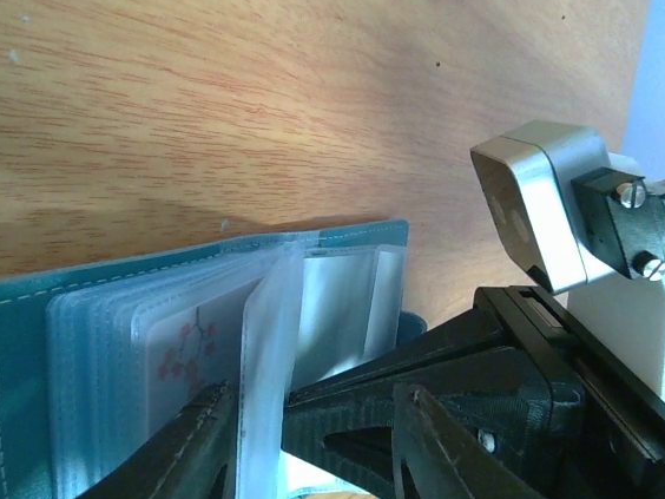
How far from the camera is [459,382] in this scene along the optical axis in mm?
130

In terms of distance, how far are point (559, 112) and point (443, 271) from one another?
0.198 meters

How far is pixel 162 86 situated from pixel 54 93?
0.95 inches

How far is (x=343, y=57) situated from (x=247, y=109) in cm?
4.6

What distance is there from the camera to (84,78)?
91 mm

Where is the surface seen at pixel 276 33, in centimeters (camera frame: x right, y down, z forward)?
(-1.6, -6.1, 12.9)

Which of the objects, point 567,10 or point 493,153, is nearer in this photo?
point 493,153

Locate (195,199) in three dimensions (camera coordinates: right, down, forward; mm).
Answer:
(-36, -13, 118)

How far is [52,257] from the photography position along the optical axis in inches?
3.66

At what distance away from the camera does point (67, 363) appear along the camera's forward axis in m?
0.091

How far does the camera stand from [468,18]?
0.708 ft

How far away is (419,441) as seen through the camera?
70 millimetres

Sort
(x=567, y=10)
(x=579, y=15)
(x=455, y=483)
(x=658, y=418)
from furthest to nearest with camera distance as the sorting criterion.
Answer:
(x=579, y=15) > (x=567, y=10) > (x=658, y=418) > (x=455, y=483)

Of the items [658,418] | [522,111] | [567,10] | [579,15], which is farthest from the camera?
[579,15]

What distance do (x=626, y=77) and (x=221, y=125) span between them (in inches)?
23.30

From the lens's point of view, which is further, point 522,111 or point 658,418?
point 522,111

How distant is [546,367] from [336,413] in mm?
60

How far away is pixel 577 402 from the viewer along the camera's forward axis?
121mm

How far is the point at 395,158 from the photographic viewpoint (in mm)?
188

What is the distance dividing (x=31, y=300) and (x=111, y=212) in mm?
25

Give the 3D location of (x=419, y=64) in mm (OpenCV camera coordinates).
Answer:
(35, -76, 190)

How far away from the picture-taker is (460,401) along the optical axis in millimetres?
125

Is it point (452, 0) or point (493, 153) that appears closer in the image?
point (493, 153)
